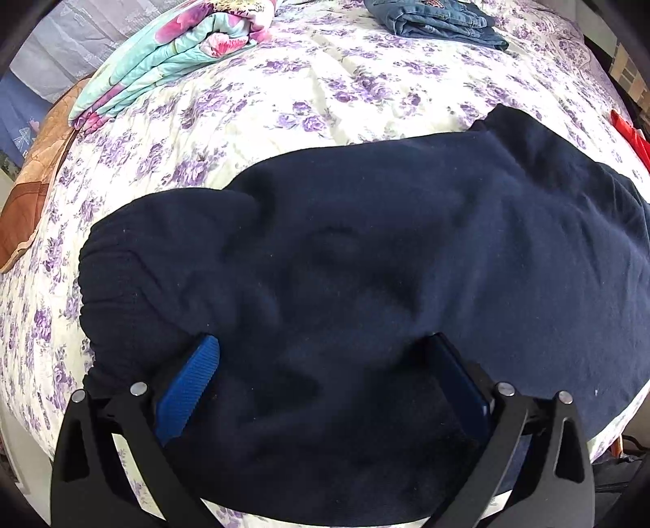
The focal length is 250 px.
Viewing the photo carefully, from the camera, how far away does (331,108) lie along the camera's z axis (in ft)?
0.568

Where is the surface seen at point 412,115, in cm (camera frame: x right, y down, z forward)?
(7.4, -12.3, 16.6)

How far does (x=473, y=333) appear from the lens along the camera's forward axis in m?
0.099

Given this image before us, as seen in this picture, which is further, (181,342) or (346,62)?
(346,62)

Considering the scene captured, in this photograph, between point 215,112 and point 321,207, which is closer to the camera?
point 321,207

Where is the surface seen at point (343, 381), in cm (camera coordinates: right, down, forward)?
(0.9, 4.8, 9.6)

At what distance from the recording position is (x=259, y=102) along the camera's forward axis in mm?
176

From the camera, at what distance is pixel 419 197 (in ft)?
0.341

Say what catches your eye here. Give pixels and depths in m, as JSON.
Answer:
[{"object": "navy sweatpants", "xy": [365, 252], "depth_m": 0.101}, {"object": "floral bedspread", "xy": [284, 89], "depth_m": 0.183}]

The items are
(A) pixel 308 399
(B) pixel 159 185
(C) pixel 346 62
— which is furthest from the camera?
(C) pixel 346 62

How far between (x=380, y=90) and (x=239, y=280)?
202mm

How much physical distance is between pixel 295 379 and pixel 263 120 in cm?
17.9

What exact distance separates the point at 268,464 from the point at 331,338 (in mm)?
69

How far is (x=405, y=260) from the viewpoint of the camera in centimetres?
9.9

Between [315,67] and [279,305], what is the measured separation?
0.245 meters

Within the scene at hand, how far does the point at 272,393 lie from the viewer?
9.6 centimetres

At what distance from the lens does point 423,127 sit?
16.1 cm

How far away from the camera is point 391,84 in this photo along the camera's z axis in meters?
0.183
